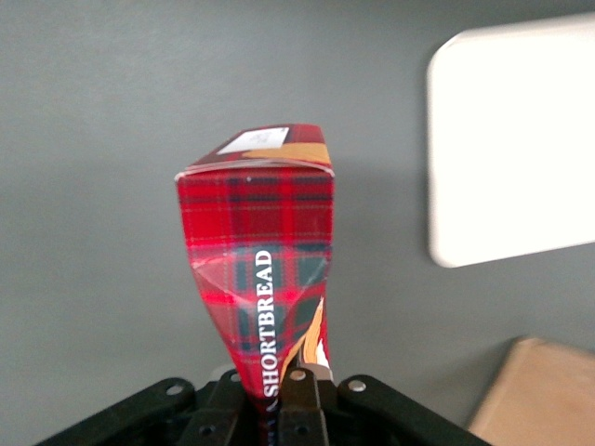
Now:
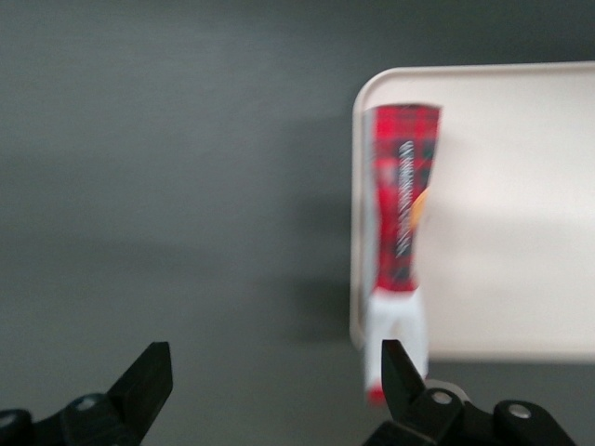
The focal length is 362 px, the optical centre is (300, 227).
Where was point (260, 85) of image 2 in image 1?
[348, 57]
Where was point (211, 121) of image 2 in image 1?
[309, 91]
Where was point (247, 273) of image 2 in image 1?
[345, 215]
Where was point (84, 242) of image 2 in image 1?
hidden
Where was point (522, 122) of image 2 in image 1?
[541, 68]
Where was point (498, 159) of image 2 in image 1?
[525, 98]
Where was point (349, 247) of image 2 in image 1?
[422, 182]
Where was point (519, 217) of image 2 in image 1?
[540, 141]
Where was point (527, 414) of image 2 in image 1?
on the gripper
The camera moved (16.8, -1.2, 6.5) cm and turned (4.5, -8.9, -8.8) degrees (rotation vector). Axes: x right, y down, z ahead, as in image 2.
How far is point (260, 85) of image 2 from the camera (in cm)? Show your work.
Match in image 1: (348, 57)
Lens distortion: small
Corrected for the turn = (348, 57) rotated by (-4.5, 8.9, 8.8) degrees = (428, 98)
Parallax in x = 428 - 260 = 168 px
Pixels from centre = 428 - 300 = 128 px
Depth = (focal length × move right - pixels from centre × move ahead) / parallax = (362 × 16.8 - 128 × 6.5) / 168 = (6081.6 - 832) / 168 = 5249.6 / 168 = 31.2 cm
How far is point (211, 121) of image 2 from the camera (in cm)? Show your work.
Match in image 1: (309, 91)
Lens distortion: small
Corrected for the turn = (309, 91) rotated by (-4.5, 8.9, 8.8) degrees = (383, 127)
Parallax in x = 383 - 211 = 172 px
Pixels from centre = 383 - 300 = 83 px
Depth = (focal length × move right - pixels from centre × move ahead) / parallax = (362 × 16.8 - 83 × 6.5) / 172 = (6081.6 - 539.5) / 172 = 5542.1 / 172 = 32.2 cm
